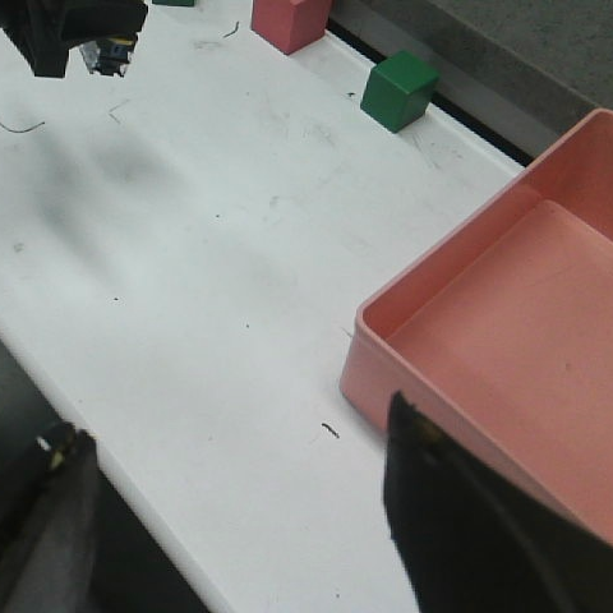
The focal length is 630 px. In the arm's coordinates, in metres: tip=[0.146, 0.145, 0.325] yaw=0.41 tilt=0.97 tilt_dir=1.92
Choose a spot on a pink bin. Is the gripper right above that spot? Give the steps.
Pink bin: pixel (505, 332)
Going straight down, the gripper lands: below the image
Error right in the image ≈ 0.240 m
Error up in the image ≈ 0.218 m
Image right, in the arm's axes = (cos(yaw), sin(yaw)) = (cos(0.41), sin(0.41)) = (0.917, 0.399)
Image up, in the arm's axes = (-sin(yaw), cos(yaw)) = (-0.399, 0.917)
Move = error right × image right + error up × image up = 0.240 × (0.917, 0.399) + 0.218 × (-0.399, 0.917) = (0.133, 0.296) m
New position = tip + move = (0.146, 0.145) + (0.133, 0.296) = (0.279, 0.441) m
Length of the move = √(0.133² + 0.296²) = 0.325 m
Lined up (within 0.02 m)? 0.325 ≥ 0.02, so no
